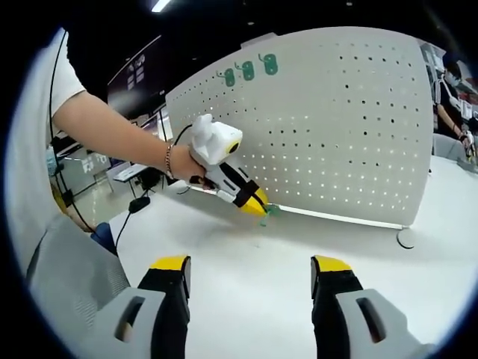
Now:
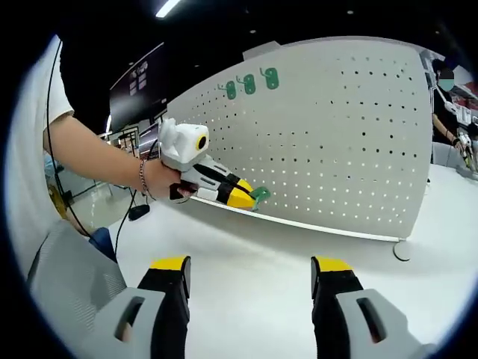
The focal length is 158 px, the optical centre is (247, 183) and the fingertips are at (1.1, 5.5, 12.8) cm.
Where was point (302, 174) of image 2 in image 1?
[303, 159]
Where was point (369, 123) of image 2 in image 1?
[369, 106]
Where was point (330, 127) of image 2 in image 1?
[330, 111]
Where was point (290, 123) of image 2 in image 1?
[290, 107]
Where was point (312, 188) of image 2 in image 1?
[313, 173]
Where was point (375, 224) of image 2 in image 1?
[378, 210]
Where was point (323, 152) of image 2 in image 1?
[324, 137]
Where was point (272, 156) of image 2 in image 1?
[272, 142]
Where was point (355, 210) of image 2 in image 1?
[357, 196]
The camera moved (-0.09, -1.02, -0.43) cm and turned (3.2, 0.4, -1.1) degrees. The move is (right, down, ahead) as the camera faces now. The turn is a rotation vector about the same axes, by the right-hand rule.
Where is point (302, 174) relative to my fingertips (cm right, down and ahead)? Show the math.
In image 1: (303, 159)
Lens distortion: small
Without the rotation = (303, 159) rotated by (-3.2, -0.4, 1.1) degrees = (302, 169)
Parallax in y = 169 - 174 = -5 px, too small to triangulate
Depth: about 29.3 cm
Right of the camera: about 10.6 cm
Down from the camera: about -1.8 cm
From the fingertips = (right, down, depth) - fingertips = (10.6, -1.8, 29.3) - (1.1, 5.5, 12.8) = (9.5, -7.3, 16.5) cm
Between the fingers? no
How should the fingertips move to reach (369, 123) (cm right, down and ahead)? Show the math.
In image 1: (369, 106)
Lens distortion: too large to triangulate
Depth: about 18.4 cm
Right of the camera: about 19.4 cm
Down from the camera: about -9.7 cm
From the fingertips = (right, down, depth) - fingertips = (19.4, -9.7, 18.4) - (1.1, 5.5, 12.8) = (18.3, -15.2, 5.6) cm
Between the fingers? no
